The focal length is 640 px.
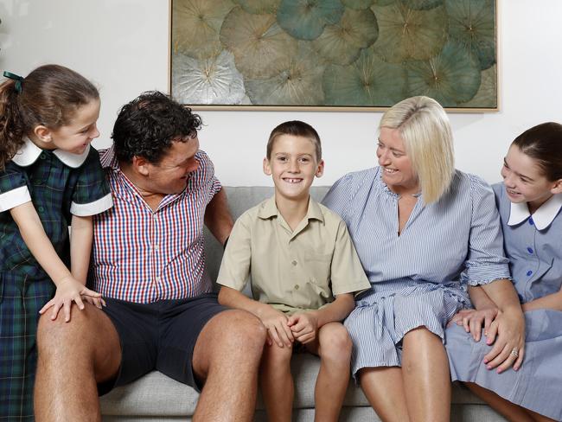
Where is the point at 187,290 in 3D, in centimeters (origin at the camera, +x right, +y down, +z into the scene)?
(-28, 24, 193)

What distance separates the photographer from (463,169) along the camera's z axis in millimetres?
2920

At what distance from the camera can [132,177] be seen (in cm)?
192

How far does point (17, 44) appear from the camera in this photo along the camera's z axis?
2807mm

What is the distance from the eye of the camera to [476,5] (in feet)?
9.34

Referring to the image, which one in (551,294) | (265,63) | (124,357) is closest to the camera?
(124,357)

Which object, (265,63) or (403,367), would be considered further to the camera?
(265,63)

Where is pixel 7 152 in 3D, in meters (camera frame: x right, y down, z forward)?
(-0.71, -0.15, 1.67)

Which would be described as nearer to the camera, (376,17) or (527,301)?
(527,301)

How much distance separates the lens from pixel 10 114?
167 cm

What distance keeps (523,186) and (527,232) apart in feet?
0.54

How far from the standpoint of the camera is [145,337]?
5.72ft

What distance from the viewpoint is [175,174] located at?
6.11ft

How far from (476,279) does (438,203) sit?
260 millimetres

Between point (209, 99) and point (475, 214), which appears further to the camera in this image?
point (209, 99)

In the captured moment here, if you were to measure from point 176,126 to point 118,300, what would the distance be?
527 millimetres

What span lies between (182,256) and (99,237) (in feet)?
0.82

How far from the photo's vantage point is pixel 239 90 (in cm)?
279

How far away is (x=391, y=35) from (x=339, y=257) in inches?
51.8

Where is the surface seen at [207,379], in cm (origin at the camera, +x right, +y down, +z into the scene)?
(-18, 42, 158)

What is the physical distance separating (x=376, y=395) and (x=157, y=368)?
1.99 ft

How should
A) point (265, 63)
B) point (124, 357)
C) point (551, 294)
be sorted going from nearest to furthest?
point (124, 357)
point (551, 294)
point (265, 63)

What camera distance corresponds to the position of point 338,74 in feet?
9.19
